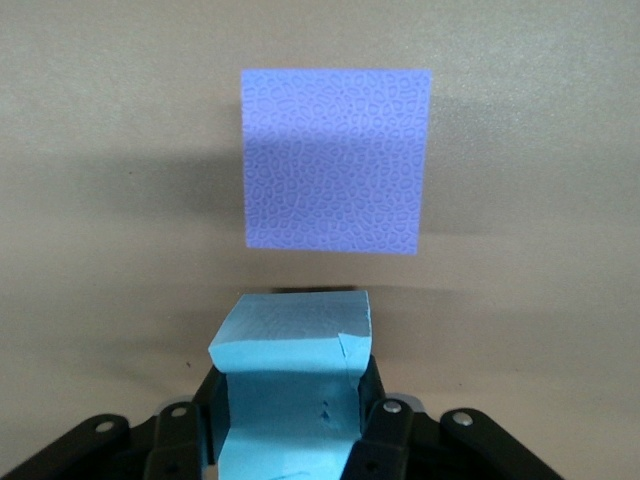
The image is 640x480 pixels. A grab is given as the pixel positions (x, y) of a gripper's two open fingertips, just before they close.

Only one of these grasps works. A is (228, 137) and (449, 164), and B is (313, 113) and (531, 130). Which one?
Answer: A

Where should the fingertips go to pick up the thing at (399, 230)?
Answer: [[235, 160], [442, 162]]

